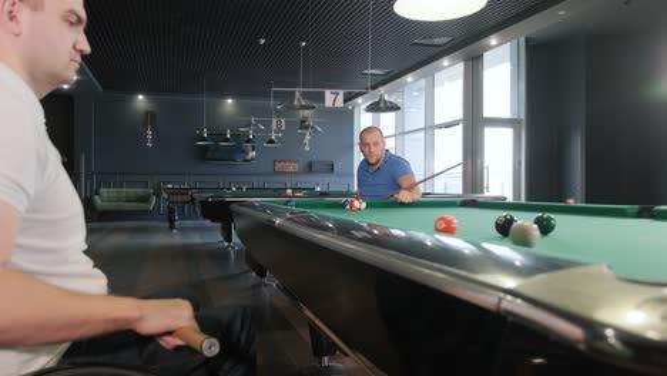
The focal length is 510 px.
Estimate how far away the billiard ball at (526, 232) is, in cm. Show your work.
Edge pixels: (509, 234), (540, 234)
Actual size ~ 9.3 cm
Size in the image = 540 - 509 = 31 px
Depth = focal length * actual size / size in the image = 510 * 9.3 / 31 = 153.0 cm
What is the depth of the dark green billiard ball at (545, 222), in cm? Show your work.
Edge pixels: (539, 213), (552, 232)
Actual size ~ 8.1 cm
Size in the image = sqrt((552 - 539)**2 + (232 - 213)**2) = 23 px
Depth = focal length * actual size / size in the image = 510 * 8.1 / 23 = 179.6 cm
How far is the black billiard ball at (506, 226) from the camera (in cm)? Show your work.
Edge pixels: (511, 214), (500, 235)
Actual size ~ 8.2 cm
Size in the image = sqrt((511 - 500)**2 + (235 - 214)**2) = 24 px
Depth = focal length * actual size / size in the image = 510 * 8.2 / 24 = 174.2 cm
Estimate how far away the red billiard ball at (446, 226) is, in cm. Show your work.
Edge pixels: (433, 224), (457, 224)
Actual size ~ 8.9 cm
Size in the image = 457 - 433 = 24 px
Depth = focal length * actual size / size in the image = 510 * 8.9 / 24 = 189.1 cm
